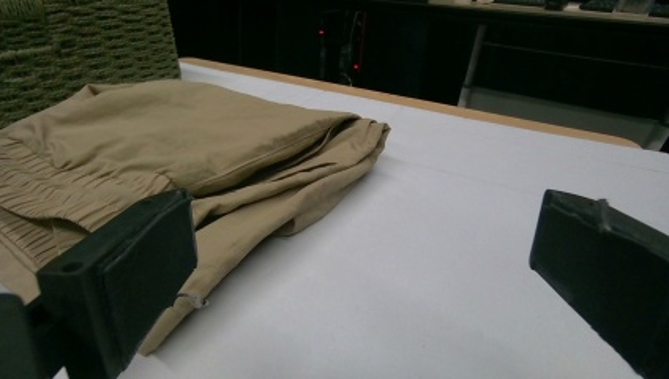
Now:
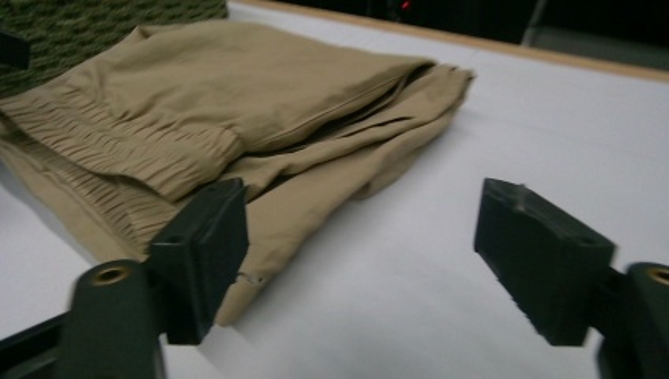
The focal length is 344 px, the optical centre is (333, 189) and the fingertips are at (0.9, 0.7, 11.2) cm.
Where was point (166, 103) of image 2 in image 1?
[108, 153]
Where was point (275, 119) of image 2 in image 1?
[207, 165]
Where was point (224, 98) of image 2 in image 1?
[166, 149]
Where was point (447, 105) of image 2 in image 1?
[366, 152]
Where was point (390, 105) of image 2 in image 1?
[318, 153]
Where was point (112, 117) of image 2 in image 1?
[53, 167]
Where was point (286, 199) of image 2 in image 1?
[213, 235]
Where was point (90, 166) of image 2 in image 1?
[24, 212]
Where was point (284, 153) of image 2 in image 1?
[214, 196]
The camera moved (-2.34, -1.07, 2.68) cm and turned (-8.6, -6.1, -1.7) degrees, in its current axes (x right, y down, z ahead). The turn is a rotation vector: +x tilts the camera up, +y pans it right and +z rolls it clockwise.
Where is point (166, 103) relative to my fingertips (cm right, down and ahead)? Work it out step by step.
In image 1: (108, 153)
Lens distortion: small, but the point shifts too little to triangulate reliably
Estimated depth ≈ 25.7 cm
Right of the camera = (x - centre x) · depth / focal length = (166 - 333) · 25.7 / 344 = -12.5 cm
Down from the camera = (y - centre y) · depth / focal length = (103 - 189) · 25.7 / 344 = -6.4 cm
From the fingertips = (right, down, depth) - fingertips = (-12.5, -6.4, 25.7) - (0.9, 0.7, 11.2) = (-13.4, -7.1, 14.5) cm
If I closed now, would that point be between the fingertips? no
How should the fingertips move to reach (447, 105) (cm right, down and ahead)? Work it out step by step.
In image 1: (366, 152)
Lens distortion: small
Corrected for the turn = (366, 152) rotated by (8.6, 6.1, 1.7) degrees = (407, 99)
Disparity in x = 407 - 447 = -40 px
Pixels from centre = 407 - 333 = 74 px
Depth = (focal length · move right - pixels from centre · move ahead) / disparity = (344 · (-2.34) - 74 · 2.68) / (-40) = (-804.96 - 198.32) / (-40) = -1003.28 / (-40) = 25.1 cm
Right of the camera = (x - centre x) · depth / focal length = (447 - 333) · 25.1 / 344 = 8.3 cm
Down from the camera = (y - centre y) · depth / focal length = (105 - 189) · 25.1 / 344 = -6.1 cm
From the fingertips = (right, down, depth) - fingertips = (8.3, -6.1, 25.1) - (0.9, 0.7, 11.2) = (7.4, -6.8, 13.9) cm
If I closed now, would that point be between the fingertips? no
